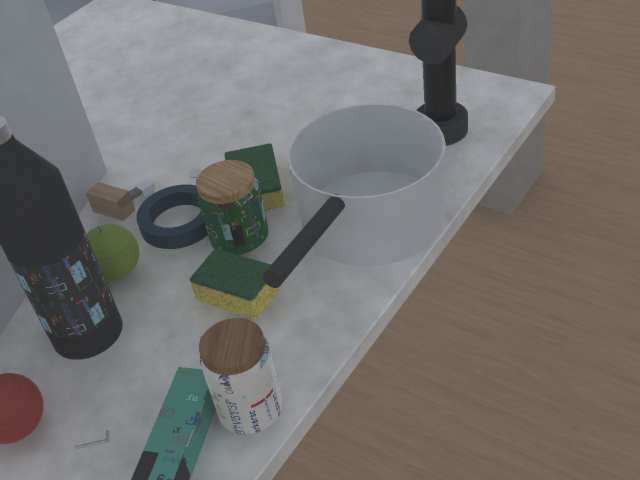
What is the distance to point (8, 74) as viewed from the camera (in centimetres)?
102.7

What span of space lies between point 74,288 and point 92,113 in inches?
22.26

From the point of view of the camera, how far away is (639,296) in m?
2.186

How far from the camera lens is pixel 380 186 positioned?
1164mm

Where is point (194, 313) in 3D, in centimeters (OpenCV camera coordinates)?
(-15.6, 9.1, 103.0)

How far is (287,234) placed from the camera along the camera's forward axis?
1.119 metres

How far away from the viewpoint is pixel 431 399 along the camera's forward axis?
2.025 meters

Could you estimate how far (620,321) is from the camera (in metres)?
2.132

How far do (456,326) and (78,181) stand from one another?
1.256m

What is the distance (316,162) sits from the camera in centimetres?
114.3

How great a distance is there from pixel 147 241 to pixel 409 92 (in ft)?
1.621

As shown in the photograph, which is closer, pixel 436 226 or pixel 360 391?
pixel 436 226

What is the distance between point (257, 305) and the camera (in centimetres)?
99.9

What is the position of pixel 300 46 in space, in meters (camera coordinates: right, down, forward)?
(-0.035, -0.349, 1.495)

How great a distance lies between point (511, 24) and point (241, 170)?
4.096ft

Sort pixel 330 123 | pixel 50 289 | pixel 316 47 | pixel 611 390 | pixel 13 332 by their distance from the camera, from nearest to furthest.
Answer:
pixel 50 289 < pixel 13 332 < pixel 330 123 < pixel 316 47 < pixel 611 390

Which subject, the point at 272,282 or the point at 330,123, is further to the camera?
the point at 330,123

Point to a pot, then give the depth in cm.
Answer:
(365, 167), 118.7 cm
